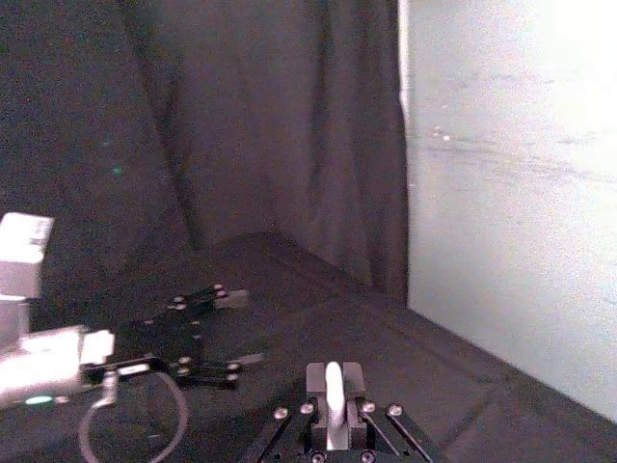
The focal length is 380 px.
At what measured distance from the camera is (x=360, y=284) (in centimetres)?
61.9

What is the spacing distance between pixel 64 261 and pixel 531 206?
847mm

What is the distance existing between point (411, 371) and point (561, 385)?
468mm

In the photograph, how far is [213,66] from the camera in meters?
0.700

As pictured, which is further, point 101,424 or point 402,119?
point 402,119

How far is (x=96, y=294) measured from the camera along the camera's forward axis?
2.262 ft

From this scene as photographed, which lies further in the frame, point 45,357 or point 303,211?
point 303,211

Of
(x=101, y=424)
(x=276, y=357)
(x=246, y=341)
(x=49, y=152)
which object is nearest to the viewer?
(x=101, y=424)

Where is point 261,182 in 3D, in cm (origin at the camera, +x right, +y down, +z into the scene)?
(-10.1, -10.7, 83.0)

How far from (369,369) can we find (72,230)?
1.903ft

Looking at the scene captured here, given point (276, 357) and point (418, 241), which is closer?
point (276, 357)

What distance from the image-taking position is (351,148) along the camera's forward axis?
0.826 m

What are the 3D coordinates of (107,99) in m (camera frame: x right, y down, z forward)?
(-0.342, -0.226, 0.642)

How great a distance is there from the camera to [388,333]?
0.501 metres

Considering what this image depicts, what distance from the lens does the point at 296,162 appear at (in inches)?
32.48

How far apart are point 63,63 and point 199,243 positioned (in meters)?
0.398

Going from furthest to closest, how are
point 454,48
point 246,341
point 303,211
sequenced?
point 303,211 → point 454,48 → point 246,341

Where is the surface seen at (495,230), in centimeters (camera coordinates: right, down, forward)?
(35.9, -0.4, 72.5)

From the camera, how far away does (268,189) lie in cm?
84.2

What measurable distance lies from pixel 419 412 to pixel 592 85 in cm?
50.9

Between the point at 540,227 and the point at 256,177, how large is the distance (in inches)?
21.66

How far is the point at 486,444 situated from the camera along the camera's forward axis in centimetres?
34.9

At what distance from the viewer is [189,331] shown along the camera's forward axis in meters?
0.357
